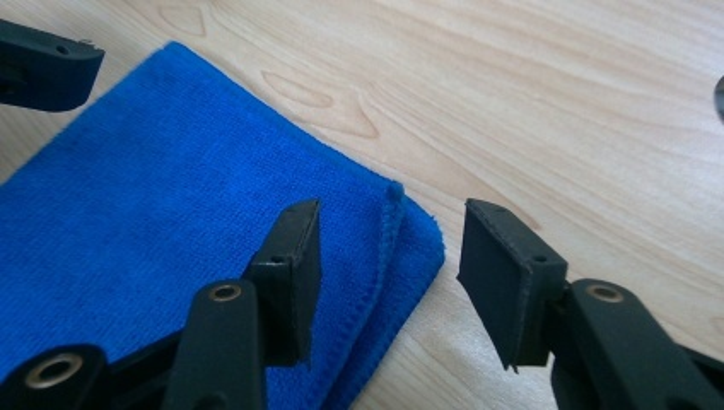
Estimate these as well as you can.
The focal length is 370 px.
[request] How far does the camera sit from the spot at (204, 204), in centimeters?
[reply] About 14.0cm.
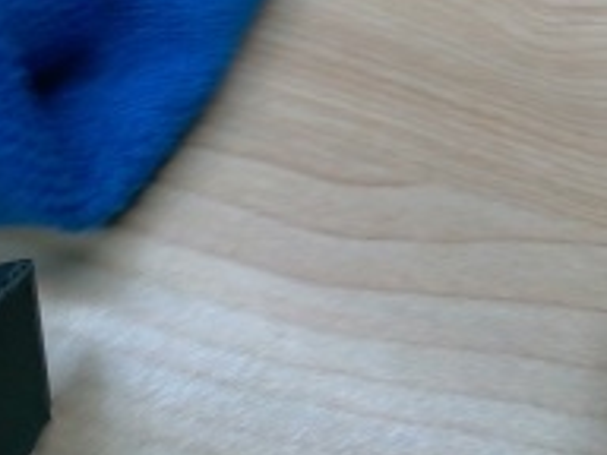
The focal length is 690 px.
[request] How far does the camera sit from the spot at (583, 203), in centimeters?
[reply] About 11.3cm.
